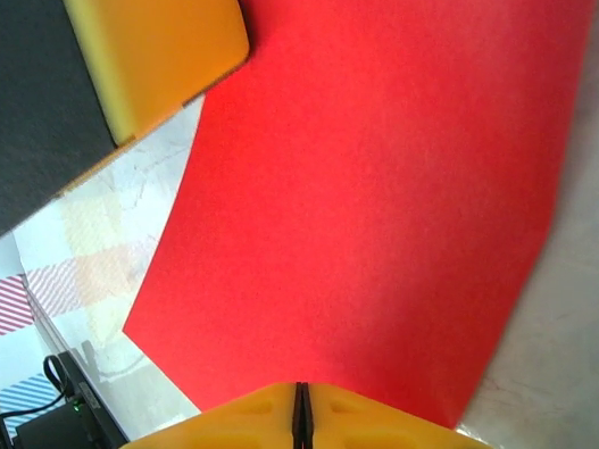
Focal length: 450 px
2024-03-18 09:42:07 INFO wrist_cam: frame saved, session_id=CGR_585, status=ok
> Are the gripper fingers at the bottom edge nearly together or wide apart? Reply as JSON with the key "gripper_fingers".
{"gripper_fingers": "nearly together"}
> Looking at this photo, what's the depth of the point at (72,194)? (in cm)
28.1 cm
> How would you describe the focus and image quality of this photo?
The image is a little soft and grainy, but the main shapes are clear.
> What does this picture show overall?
A close view from above of a large red sheet, apparently paper, on a pale surface, with yellow-orange gripper fingers at the bottom edge and a black and orange object at the upper left.
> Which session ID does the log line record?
CGR_585
